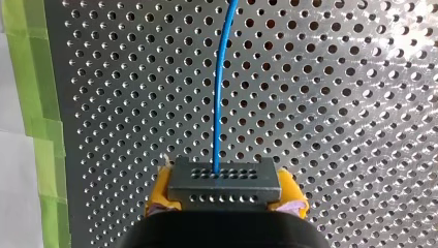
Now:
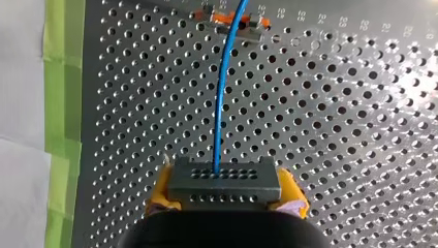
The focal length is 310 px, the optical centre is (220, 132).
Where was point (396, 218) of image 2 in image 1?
[401, 160]
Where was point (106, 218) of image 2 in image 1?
[101, 197]
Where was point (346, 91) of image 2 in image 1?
[337, 27]
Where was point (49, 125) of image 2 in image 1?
[24, 107]
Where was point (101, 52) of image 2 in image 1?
[67, 18]
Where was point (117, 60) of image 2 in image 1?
[84, 25]
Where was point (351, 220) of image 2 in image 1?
[355, 168]
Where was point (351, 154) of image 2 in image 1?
[349, 97]
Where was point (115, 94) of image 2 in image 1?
[87, 63]
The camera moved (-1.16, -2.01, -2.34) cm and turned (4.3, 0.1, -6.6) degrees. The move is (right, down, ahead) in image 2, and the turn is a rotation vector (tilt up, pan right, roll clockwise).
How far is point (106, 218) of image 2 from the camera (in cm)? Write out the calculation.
Match in image 1: (101, 197)
Lens distortion: small
With the camera's turn undone = (101, 197) rotated by (-4.3, -0.1, 6.6) degrees = (90, 207)
Parallax in x = 90 − 106 = -16 px
Pixels from centre = 90 − 220 = -130 px
Depth = (focal length × move right − pixels from centre × move ahead) / parallax = (310 × (-1.16) − (-130) × (-2.34)) / (-16) = (-359.6 − 304.2) / (-16) = -663.8 / (-16) = 41.5 cm
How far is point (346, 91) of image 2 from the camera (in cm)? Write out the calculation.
Match in image 1: (337, 27)
Lens distortion: small
With the camera's turn undone = (337, 27) rotated by (-4.3, -0.1, 6.6) degrees = (344, 66)
Parallax in y = 66 − 91 = -25 px
Pixels from centre = 66 − 132 = -66 px
Depth = (focal length × move down − pixels from centre × move ahead) / parallax = (310 × (-2.01) − (-66) × (-2.34)) / (-25) = (-623.1 − 154.44) / (-25) = -777.54 / (-25) = 31.1 cm
